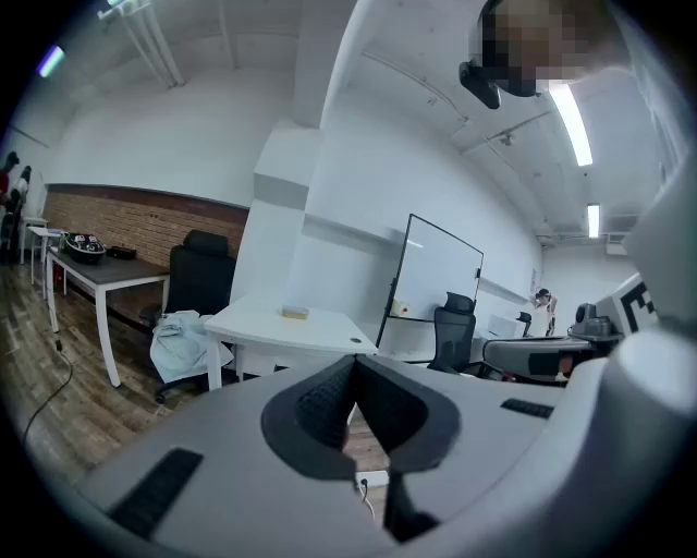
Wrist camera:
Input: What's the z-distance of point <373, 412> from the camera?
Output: 0.077 m.
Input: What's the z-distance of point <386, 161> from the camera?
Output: 1.365 m.
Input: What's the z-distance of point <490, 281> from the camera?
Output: 1.974 m.
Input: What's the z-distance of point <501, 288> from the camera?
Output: 2.147 m.
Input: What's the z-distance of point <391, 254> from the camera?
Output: 1.608 m.
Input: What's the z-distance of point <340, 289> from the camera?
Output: 1.495 m.
